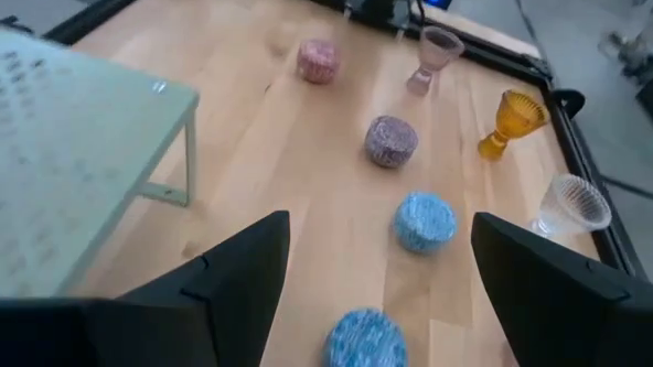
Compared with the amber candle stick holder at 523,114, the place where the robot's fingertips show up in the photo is lower.
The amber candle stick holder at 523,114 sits 422 millimetres from the gripper's fingertips.
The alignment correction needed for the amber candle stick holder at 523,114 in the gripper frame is 211 millimetres right and 42 millimetres down.
